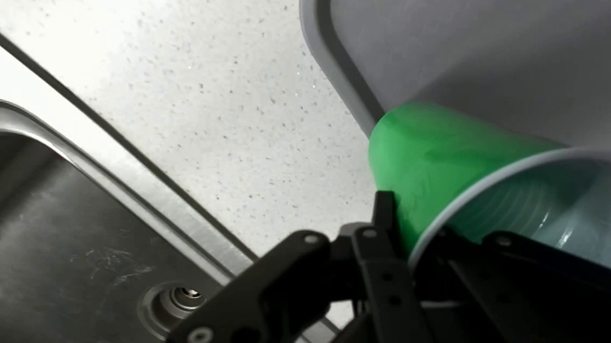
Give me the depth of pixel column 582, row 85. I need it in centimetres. That's 28.3cm.
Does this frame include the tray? Yes
